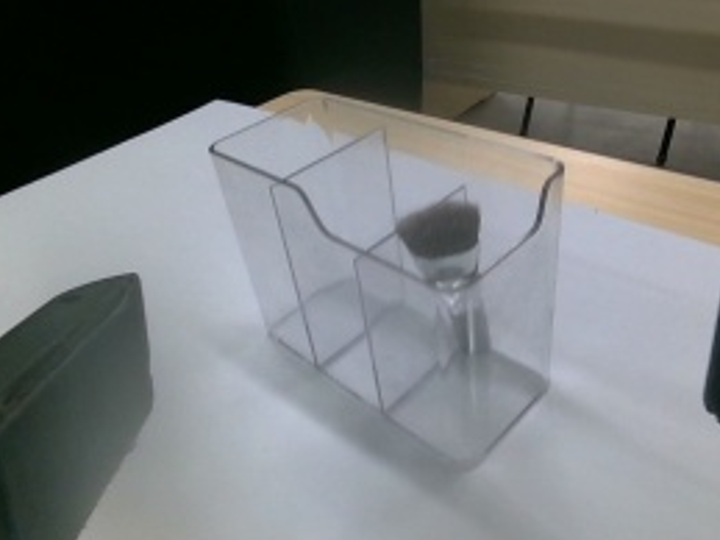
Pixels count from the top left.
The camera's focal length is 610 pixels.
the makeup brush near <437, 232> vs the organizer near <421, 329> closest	the makeup brush
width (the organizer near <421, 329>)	133 mm
